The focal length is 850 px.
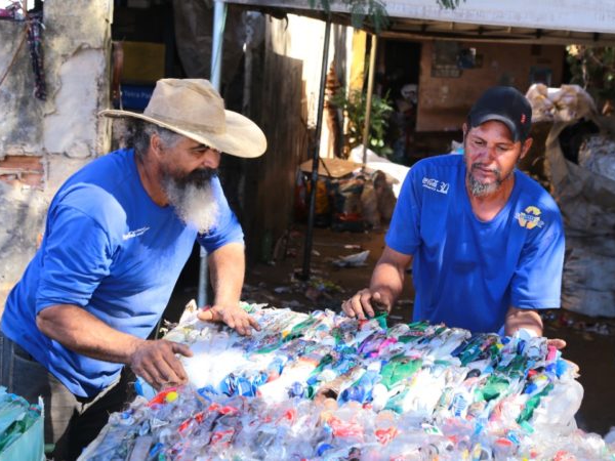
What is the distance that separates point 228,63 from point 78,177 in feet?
16.1

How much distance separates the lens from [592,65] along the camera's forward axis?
50.8 ft

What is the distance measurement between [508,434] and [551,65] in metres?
16.3

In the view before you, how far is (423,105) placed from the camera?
16958mm

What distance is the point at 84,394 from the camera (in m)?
3.20

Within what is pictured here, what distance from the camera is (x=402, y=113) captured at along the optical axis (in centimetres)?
1703

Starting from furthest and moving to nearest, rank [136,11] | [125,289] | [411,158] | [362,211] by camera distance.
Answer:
[411,158] > [362,211] > [136,11] > [125,289]

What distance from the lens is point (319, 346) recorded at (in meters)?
2.62

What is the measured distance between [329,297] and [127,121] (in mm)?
5369

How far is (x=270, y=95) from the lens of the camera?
9.04m

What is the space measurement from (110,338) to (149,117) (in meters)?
0.78

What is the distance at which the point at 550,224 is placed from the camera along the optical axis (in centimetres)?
312

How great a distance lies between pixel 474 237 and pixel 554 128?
5345 mm

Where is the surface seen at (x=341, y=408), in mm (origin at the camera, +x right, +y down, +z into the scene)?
(90, 464, 2210)

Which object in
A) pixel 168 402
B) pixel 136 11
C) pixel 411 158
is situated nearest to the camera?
pixel 168 402

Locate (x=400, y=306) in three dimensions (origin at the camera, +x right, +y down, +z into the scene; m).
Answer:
(0.92, 0.76, 8.36)

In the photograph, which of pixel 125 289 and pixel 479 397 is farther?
pixel 125 289

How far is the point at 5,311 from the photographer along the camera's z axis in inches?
128

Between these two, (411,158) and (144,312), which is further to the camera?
(411,158)

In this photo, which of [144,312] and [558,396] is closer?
[558,396]

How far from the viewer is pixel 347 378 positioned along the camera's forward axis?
238 cm

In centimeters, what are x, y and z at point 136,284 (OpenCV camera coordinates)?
(-62, 19, 307)

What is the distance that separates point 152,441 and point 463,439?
2.51 ft
